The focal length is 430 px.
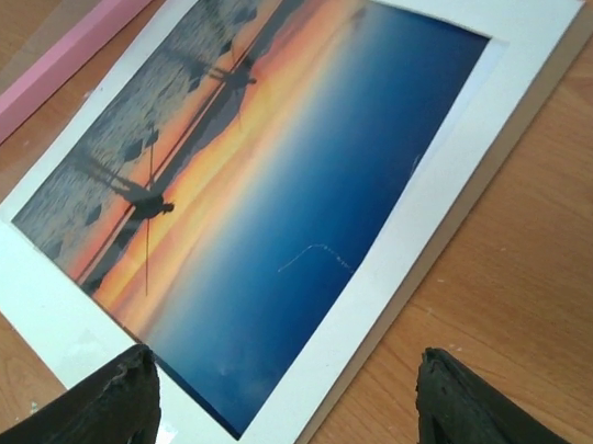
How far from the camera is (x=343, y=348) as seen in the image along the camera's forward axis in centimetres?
24.5

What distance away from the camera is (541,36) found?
286 mm

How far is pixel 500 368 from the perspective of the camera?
228 mm

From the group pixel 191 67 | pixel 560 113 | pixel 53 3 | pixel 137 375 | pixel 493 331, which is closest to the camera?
pixel 137 375

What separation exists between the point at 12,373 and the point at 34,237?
100 millimetres

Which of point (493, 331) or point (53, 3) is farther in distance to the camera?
point (53, 3)

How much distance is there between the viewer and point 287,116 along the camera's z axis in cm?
31.0

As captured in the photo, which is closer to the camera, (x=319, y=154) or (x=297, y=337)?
(x=297, y=337)

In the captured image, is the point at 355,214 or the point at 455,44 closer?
the point at 355,214

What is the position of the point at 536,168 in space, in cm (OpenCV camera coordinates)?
(14.3, -3.2, 25.9)

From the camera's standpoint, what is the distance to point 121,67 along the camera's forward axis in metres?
0.372

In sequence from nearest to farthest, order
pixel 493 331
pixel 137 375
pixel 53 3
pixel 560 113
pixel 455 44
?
pixel 137 375 < pixel 493 331 < pixel 560 113 < pixel 455 44 < pixel 53 3

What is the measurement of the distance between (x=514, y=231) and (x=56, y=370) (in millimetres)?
302

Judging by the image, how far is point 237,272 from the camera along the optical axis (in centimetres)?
27.6

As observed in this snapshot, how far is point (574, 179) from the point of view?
0.252m

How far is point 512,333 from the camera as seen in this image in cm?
23.2

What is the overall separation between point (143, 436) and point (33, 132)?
14.68 inches

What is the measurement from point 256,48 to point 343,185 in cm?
14.5

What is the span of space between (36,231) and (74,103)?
0.123m

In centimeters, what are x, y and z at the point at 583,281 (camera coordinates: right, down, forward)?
(15.3, 3.2, 23.3)

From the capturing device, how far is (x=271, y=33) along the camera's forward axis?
0.343 meters

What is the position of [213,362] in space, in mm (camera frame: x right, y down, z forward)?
(-50, 85, 259)

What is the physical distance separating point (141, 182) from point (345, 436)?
223 mm
